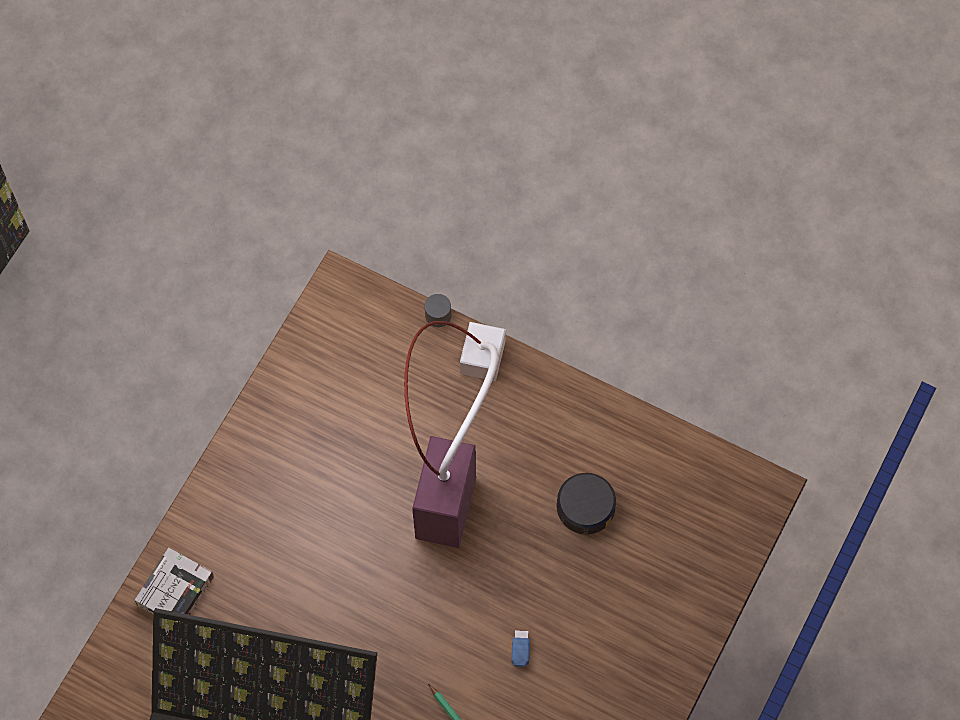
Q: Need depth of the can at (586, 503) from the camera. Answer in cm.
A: 309 cm
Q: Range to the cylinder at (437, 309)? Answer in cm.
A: 321 cm
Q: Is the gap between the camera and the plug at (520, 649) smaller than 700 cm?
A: yes
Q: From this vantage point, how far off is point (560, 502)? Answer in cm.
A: 309 cm
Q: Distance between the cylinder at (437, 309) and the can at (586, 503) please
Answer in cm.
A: 37 cm
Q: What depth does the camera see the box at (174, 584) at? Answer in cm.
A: 306 cm
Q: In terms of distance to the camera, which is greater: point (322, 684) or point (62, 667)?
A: point (62, 667)
